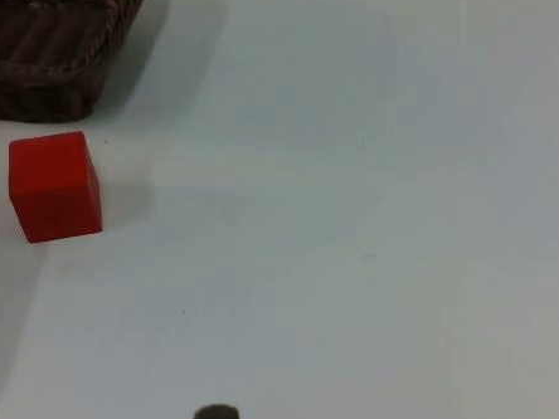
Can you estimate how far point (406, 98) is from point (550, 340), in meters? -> 0.229 m
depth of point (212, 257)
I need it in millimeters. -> 491 mm
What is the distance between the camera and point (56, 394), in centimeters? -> 42.6 cm
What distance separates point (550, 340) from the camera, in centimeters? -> 44.1 cm
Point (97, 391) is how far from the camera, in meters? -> 0.426 m
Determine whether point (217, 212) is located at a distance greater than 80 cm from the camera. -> No
